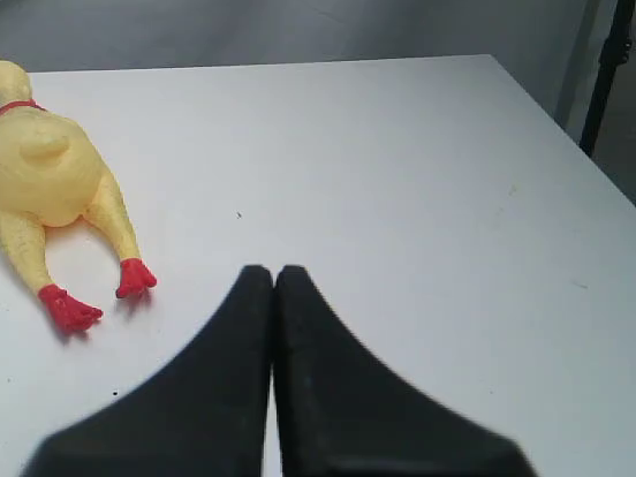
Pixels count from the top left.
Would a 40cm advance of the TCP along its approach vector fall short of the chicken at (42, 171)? Nope.
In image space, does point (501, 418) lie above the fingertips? Nope.
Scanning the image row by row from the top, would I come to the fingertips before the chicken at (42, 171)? Nope.
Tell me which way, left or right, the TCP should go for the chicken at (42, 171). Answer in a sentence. In the photo, the chicken at (42, 171) is found to the left of the gripper.
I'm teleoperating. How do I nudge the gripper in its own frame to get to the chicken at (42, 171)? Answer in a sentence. The TCP reaches the chicken at (42, 171) after a tool-frame translation of 14.8cm to the left, 5.6cm down and 26.1cm forward.
